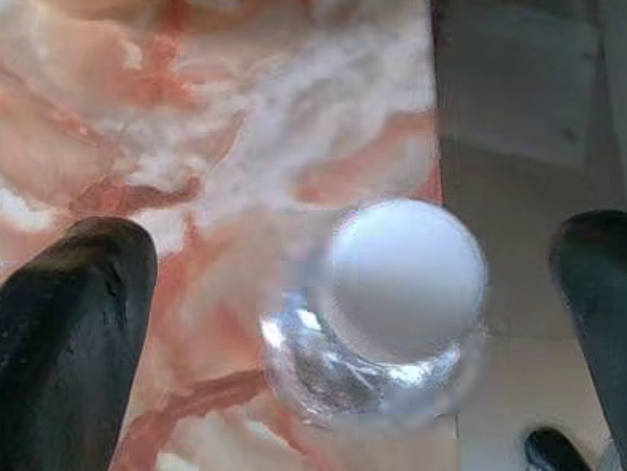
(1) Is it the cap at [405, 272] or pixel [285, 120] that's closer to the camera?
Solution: It looks like the cap at [405, 272] is nearer.
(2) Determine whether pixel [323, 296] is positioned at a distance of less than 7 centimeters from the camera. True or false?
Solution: False.
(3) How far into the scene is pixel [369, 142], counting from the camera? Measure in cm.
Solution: Somewhere near 26.9 centimeters.
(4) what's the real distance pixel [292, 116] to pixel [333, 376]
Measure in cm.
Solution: I'd say 15.8 centimeters.
